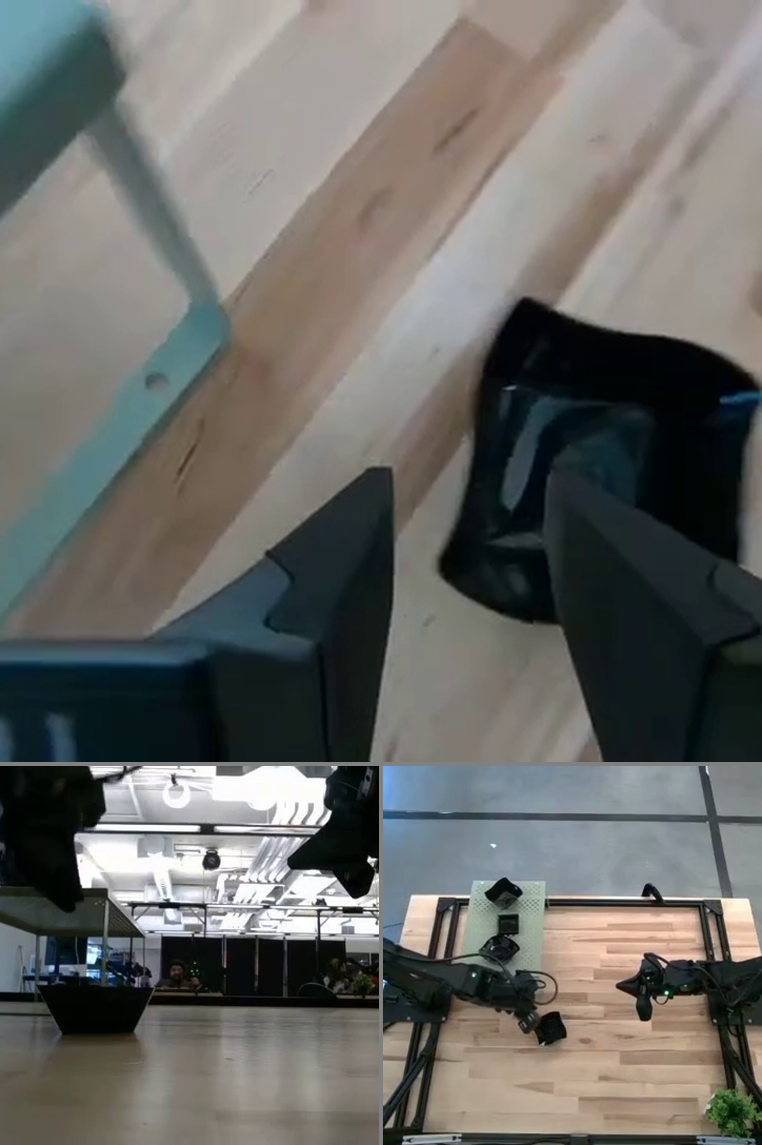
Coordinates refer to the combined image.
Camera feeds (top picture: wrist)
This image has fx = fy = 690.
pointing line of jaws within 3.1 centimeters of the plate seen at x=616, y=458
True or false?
False.
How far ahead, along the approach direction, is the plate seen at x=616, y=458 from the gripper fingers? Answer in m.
0.108 meters.
